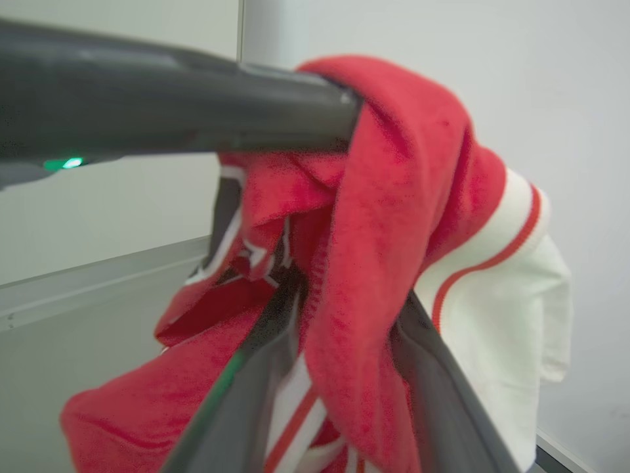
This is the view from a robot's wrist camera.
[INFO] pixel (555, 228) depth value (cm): 46.5
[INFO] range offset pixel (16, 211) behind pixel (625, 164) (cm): 19.3
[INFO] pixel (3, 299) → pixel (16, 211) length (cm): 15.5
